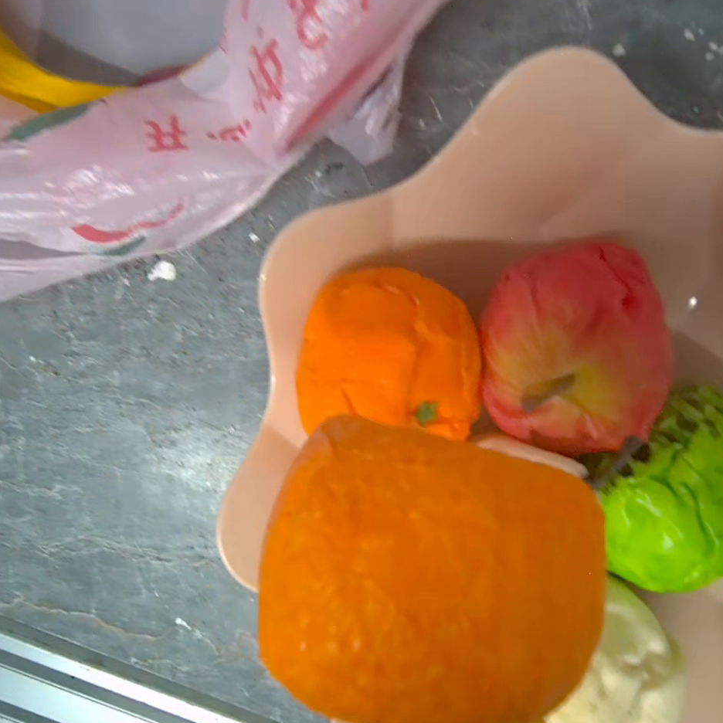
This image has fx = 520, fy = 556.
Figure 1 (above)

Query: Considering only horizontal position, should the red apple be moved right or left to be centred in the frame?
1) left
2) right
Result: 1)
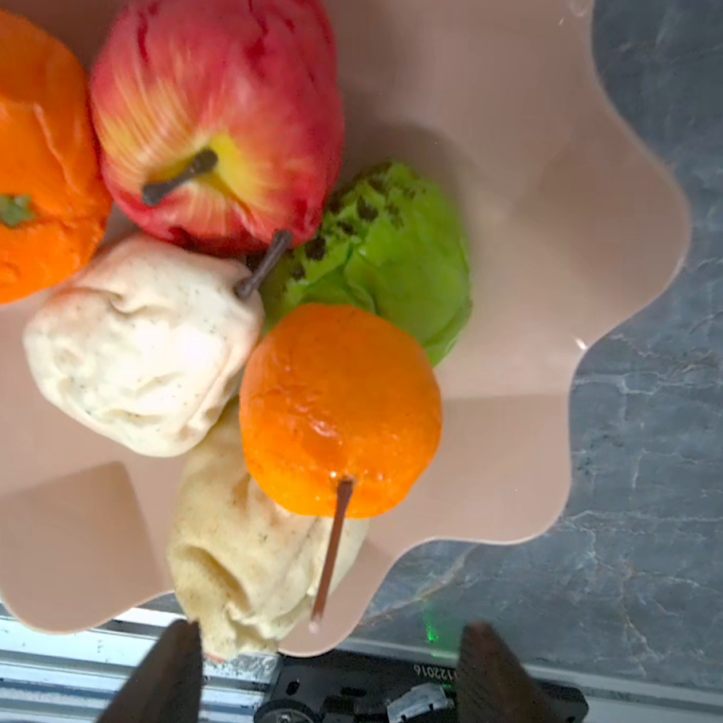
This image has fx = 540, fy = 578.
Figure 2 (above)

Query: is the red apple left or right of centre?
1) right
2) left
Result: 2)
